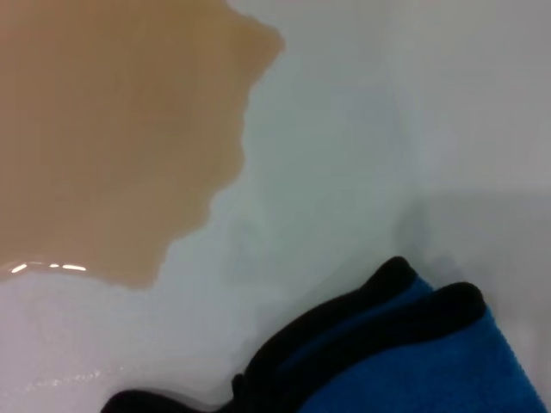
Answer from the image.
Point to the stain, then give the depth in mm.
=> [112, 129], 200 mm
